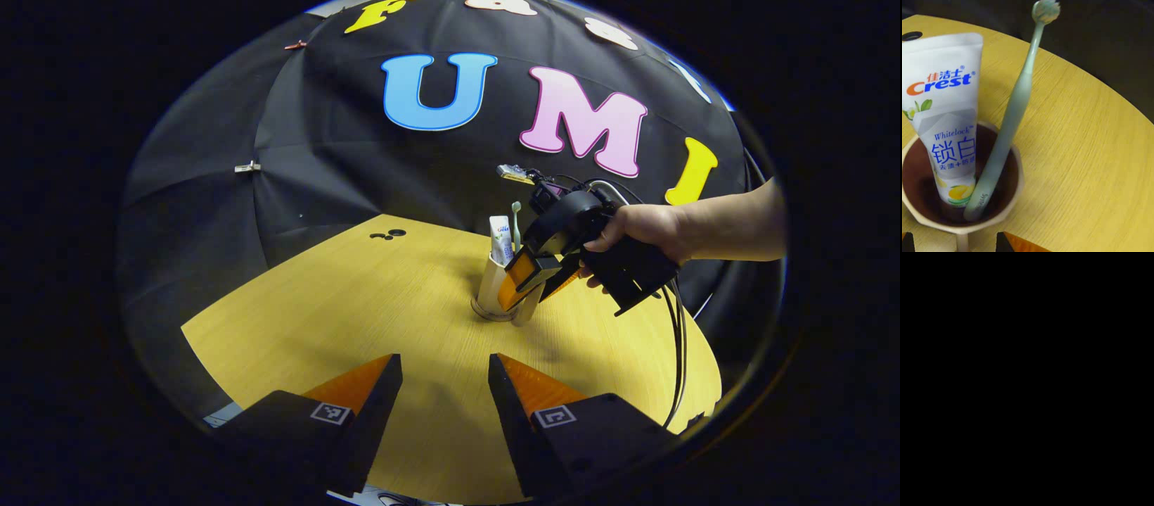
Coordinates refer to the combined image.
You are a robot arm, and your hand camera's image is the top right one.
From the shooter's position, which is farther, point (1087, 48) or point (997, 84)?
point (1087, 48)

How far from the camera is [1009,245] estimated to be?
4.06 inches

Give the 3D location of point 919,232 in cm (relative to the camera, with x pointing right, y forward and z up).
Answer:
(-11.1, 15.1, -13.6)

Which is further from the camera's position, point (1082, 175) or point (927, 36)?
point (927, 36)

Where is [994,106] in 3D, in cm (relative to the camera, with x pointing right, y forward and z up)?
(-4.9, 28.2, 3.4)

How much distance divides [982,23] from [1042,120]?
36.6 cm

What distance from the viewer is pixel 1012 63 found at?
356 mm

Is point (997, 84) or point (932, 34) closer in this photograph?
point (997, 84)

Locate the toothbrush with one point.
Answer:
[1013, 108]

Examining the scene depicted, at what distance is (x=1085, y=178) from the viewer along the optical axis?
0.827 ft

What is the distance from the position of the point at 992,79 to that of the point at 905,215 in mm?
273

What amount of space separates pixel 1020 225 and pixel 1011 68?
29.5 centimetres

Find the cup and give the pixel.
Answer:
(922,213)

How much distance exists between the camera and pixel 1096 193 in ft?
0.800

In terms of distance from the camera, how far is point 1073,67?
0.401m

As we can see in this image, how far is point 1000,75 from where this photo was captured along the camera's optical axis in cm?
32.6

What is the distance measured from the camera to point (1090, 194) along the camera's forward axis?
240 mm

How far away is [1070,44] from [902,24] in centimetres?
47.1

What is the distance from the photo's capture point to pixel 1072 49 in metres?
0.396

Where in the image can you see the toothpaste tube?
(943, 113)

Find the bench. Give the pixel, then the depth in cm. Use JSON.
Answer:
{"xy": [1103, 172], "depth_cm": 26.7}
